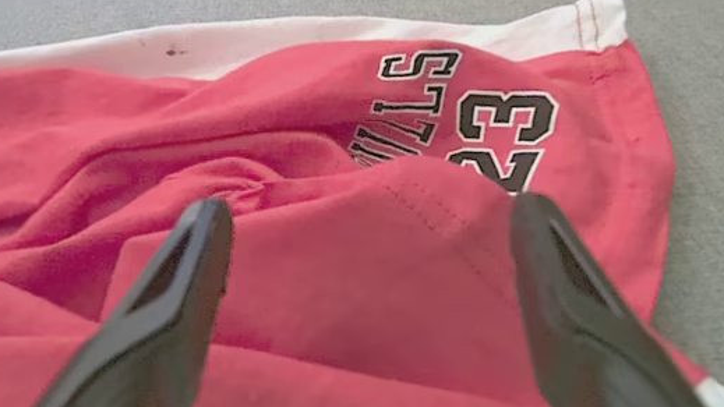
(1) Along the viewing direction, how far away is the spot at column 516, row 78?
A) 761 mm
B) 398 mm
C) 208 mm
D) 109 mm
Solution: C
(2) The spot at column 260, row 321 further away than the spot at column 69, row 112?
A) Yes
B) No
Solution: B
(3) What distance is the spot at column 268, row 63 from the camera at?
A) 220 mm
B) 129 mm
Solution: A
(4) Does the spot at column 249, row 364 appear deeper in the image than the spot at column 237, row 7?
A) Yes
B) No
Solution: B
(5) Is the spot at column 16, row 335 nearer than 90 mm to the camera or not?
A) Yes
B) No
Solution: B
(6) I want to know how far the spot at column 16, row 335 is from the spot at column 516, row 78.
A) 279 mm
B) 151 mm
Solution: B
